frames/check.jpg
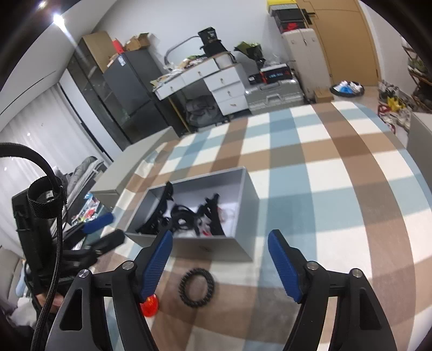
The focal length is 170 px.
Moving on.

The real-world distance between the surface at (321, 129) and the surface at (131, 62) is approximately 84.6 inches.
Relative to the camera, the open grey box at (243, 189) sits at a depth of 7.0 inches.
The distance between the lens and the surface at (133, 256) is 10.6 inches.
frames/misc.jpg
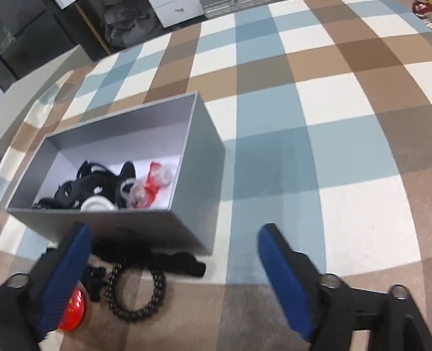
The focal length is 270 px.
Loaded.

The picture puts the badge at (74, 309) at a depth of 6.7 inches.
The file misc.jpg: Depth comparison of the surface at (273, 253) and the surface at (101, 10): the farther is the surface at (101, 10).
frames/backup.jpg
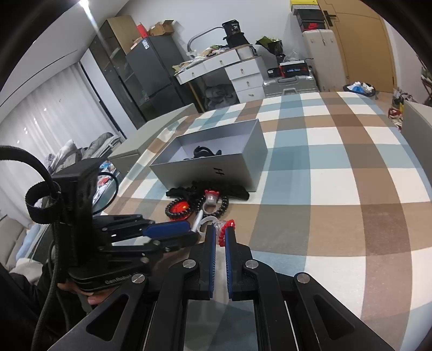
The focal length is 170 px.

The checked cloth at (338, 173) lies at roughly 7.4 inches from the camera.
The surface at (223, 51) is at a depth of 50.2 inches.
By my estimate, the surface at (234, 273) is 2.9 inches from the camera.
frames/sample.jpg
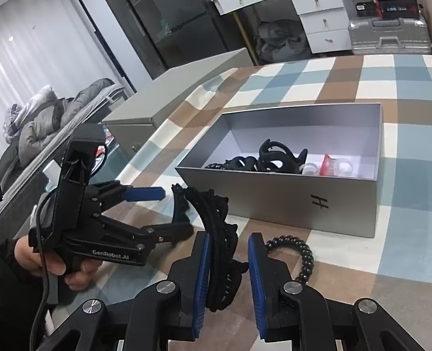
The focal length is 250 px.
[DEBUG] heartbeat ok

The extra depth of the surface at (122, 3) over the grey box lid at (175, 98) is 62.7 inches.
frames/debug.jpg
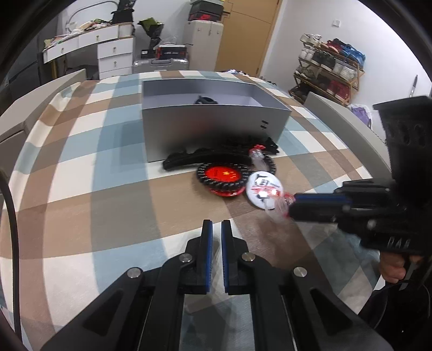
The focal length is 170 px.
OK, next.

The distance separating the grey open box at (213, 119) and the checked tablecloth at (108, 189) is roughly 5.1 inches.
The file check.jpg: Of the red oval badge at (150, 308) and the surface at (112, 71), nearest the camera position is the red oval badge at (150, 308).
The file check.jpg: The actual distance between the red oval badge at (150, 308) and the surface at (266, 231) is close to 7.7 inches.
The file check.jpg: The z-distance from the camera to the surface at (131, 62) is 52.9 inches.
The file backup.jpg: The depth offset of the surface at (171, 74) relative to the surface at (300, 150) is 56.0 inches.
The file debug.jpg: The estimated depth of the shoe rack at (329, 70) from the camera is 36.9 inches.
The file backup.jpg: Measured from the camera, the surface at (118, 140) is 62.3 inches away.
